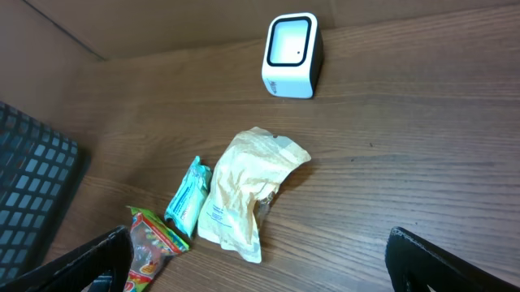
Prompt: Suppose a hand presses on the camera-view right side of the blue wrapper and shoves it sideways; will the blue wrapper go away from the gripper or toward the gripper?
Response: away from the gripper

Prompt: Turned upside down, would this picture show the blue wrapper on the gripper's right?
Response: yes

